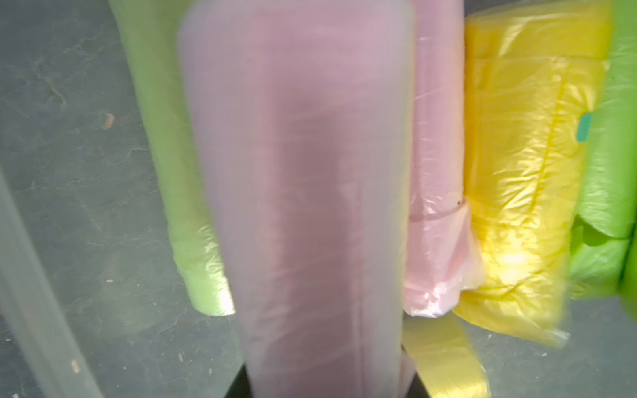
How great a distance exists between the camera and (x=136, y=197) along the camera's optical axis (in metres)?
0.156

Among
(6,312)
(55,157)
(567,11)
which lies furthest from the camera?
(6,312)

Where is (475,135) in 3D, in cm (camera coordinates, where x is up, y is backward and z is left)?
(2.5, -11.0, -6.5)

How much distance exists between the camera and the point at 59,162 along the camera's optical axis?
0.148 meters

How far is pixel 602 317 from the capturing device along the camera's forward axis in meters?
0.204

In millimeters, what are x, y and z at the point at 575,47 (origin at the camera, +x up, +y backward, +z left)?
(50, -91, -90)

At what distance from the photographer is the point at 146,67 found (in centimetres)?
9.6

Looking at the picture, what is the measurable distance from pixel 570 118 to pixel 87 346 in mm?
282

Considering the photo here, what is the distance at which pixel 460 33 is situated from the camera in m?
0.099

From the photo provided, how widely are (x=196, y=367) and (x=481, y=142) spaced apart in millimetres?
216

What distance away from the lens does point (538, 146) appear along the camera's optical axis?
4.01 inches

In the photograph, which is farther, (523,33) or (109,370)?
(109,370)

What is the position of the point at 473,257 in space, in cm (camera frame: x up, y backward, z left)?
(-2.3, -11.5, -6.6)

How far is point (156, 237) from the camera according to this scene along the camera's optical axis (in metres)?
0.163

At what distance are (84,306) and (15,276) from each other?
0.127 ft

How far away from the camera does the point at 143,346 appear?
0.604ft

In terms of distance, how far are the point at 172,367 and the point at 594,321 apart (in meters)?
0.311

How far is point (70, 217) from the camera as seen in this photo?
0.157 m

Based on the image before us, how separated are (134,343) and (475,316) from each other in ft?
0.676

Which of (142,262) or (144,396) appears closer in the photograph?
(142,262)

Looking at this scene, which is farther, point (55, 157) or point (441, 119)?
point (55, 157)

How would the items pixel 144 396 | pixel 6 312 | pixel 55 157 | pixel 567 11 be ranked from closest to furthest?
pixel 567 11, pixel 55 157, pixel 6 312, pixel 144 396

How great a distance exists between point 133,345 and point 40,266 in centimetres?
7.0
